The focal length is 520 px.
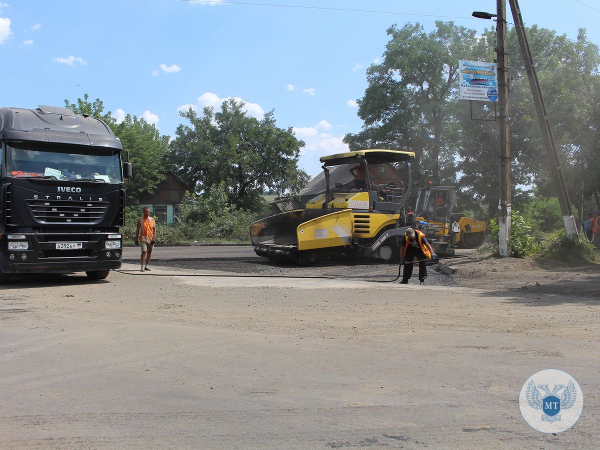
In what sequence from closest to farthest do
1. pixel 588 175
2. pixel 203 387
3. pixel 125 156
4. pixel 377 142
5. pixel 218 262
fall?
pixel 203 387, pixel 125 156, pixel 218 262, pixel 588 175, pixel 377 142

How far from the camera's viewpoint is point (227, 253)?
901 inches

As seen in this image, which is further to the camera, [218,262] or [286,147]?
[286,147]

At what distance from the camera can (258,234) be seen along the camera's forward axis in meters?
18.0

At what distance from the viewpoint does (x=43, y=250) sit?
11.0 metres

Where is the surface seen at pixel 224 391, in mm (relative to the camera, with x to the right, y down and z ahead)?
(-664, 1457, 4574)

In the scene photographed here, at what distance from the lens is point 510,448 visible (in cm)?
347

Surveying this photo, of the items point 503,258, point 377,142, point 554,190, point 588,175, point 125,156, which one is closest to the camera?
point 125,156

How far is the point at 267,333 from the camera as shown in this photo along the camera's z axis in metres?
6.80

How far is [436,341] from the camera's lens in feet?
20.7

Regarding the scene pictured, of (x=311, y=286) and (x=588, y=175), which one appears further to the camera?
(x=588, y=175)

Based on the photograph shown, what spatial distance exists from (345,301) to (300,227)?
602 cm

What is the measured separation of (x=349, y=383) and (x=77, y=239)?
8650mm

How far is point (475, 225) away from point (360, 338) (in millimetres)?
20381

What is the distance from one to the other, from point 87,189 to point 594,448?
10.7 meters

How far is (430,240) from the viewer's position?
1970cm

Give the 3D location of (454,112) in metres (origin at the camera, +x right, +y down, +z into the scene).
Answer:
(12.66, -9.21, 42.81)

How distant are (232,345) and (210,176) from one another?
41190 millimetres

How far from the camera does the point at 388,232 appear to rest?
16469mm

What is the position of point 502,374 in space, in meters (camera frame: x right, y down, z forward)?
(1.92, 1.41, 4.95)

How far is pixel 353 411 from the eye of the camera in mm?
4098

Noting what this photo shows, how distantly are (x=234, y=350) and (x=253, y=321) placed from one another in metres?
1.65

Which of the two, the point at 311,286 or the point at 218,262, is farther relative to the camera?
the point at 218,262
